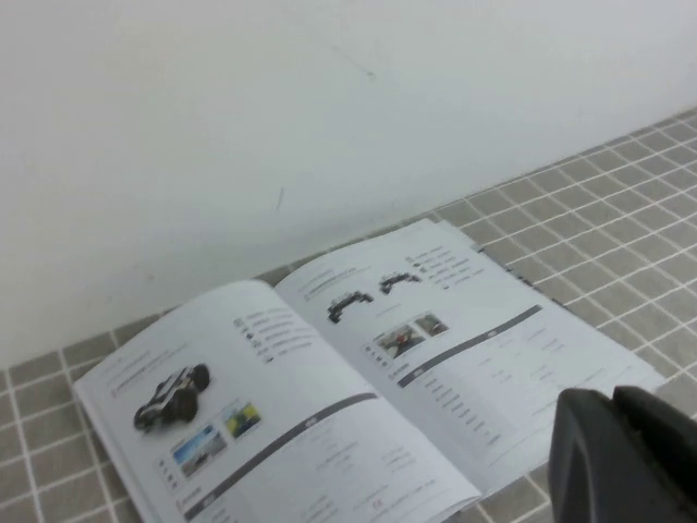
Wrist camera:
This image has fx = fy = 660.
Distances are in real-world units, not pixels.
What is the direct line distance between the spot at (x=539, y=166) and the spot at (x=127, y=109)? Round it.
approx. 0.48 m
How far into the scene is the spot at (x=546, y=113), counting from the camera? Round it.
approx. 0.71 m
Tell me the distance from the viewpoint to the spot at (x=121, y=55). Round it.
approx. 0.45 m
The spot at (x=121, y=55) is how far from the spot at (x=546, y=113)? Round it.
approx. 0.45 m
